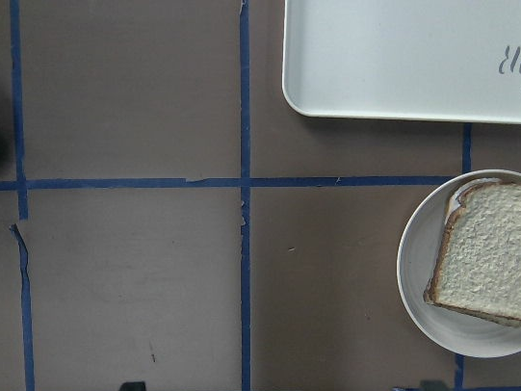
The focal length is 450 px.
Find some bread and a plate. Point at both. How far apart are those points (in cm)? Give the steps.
Bread: at (486, 276), depth ≈ 45.2 cm
Plate: at (465, 334), depth ≈ 48.7 cm
Offset across the image ≈ 6.7 cm
Depth offset = 48.7 - 45.2 = 3.5 cm
Total distance = sqrt(offset across the image^2 + depth offset^2) = sqrt(6.7^2 + 3.5^2) = 7.6 cm
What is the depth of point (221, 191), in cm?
48.2
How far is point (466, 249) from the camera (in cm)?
44.6
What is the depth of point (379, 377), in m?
0.500
